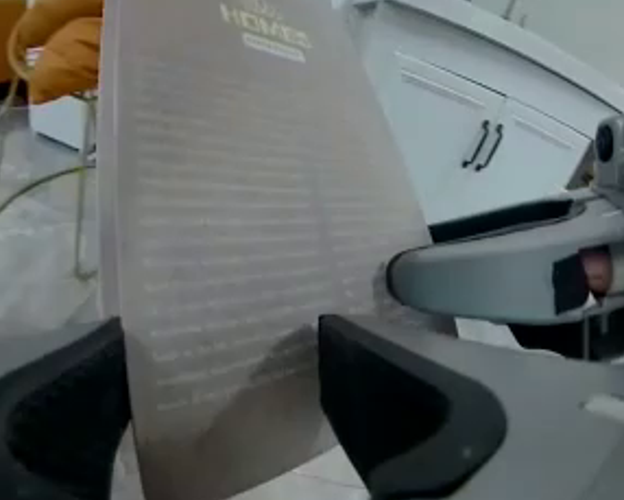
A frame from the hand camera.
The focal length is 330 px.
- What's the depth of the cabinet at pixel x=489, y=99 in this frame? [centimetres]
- 67.6 cm
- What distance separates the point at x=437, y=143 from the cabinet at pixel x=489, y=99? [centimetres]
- 15.2 cm
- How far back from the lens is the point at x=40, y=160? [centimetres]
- 95.1 cm
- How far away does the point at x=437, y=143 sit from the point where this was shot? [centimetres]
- 74.6 cm
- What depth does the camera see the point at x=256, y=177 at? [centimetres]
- 11.0 cm
